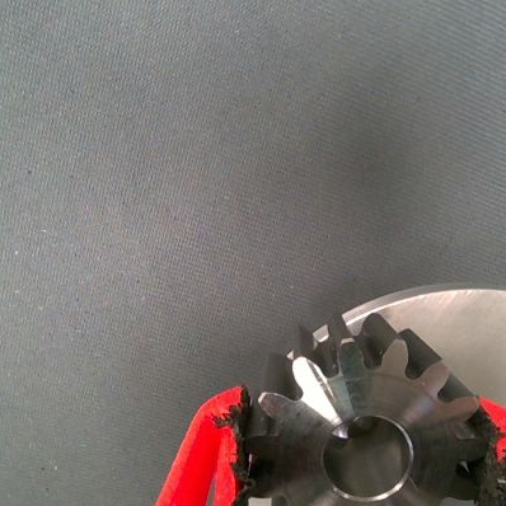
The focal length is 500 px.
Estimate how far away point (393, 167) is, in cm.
12.7
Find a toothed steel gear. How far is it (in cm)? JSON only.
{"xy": [360, 437], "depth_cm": 8.5}
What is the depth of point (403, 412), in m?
0.081
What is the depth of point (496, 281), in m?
0.137
